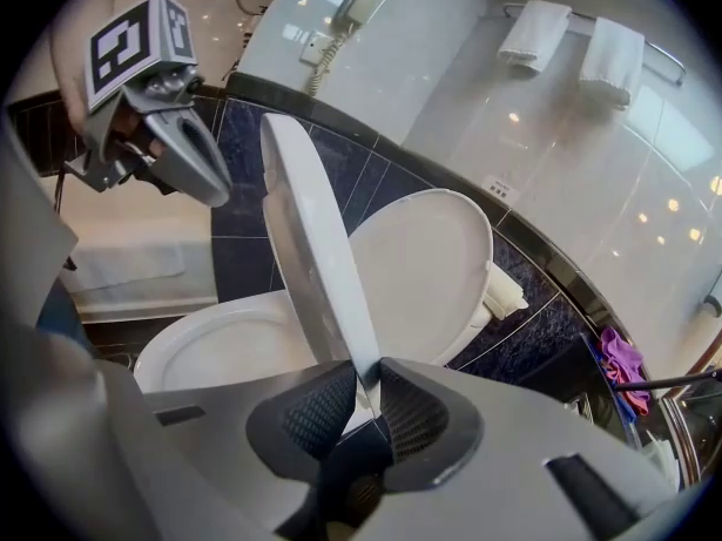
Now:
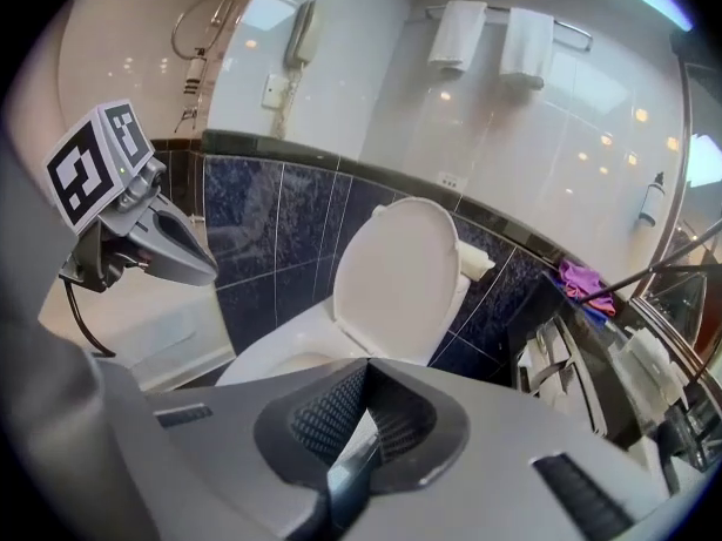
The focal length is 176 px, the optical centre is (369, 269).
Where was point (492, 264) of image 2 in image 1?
[524, 305]
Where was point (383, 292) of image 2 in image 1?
[378, 297]
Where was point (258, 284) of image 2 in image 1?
[257, 245]
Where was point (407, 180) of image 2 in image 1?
[451, 177]
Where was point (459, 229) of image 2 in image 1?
[497, 248]
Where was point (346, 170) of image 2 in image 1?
[384, 153]
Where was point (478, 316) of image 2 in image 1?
[486, 361]
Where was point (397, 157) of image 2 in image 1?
[444, 150]
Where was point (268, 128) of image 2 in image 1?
[301, 83]
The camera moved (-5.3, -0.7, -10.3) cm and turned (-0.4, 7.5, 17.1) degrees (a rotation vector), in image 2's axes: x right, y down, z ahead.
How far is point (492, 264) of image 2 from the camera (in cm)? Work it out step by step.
Same point in image 1: (524, 305)
Lens distortion: too large to triangulate
Depth by eye ≈ 48.3 cm
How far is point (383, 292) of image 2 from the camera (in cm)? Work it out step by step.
Same point in image 1: (378, 297)
Lens distortion: small
With the camera's turn undone = (378, 297) rotated by (0.4, -7.5, -17.1) degrees = (363, 295)
Parallax in x = 363 − 383 = -20 px
Pixels from centre = 363 − 369 = -6 px
Depth = (focal length × move right − pixels from centre × move ahead) ÷ parallax = (176 × (-5.3) − (-6) × (-10.3)) ÷ (-20) = (-932.8 − 61.8) ÷ (-20) = -994.6 ÷ (-20) = 49.7 cm
